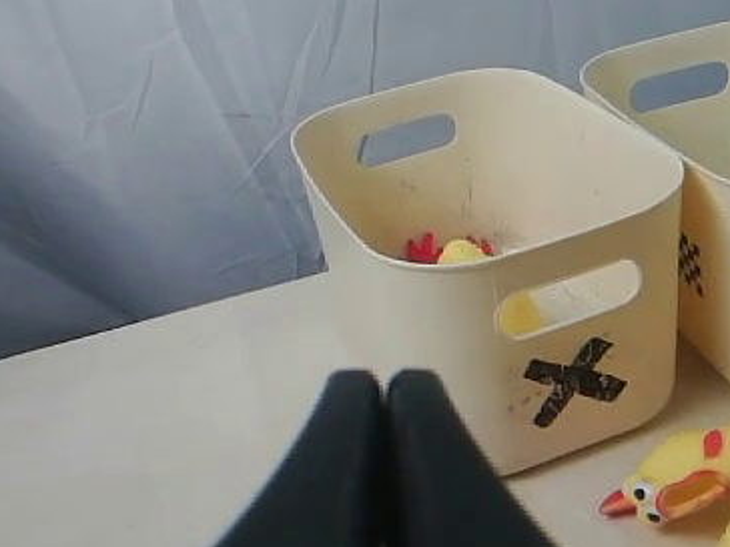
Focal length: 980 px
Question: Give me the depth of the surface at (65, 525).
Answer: approx. 57.2 centimetres

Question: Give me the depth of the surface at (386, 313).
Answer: approx. 51.2 centimetres

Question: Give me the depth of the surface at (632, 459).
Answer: approx. 54.4 centimetres

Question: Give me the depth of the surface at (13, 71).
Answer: approx. 79.5 centimetres

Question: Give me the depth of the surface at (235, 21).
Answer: approx. 79.7 centimetres

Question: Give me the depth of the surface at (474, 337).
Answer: approx. 48.4 centimetres

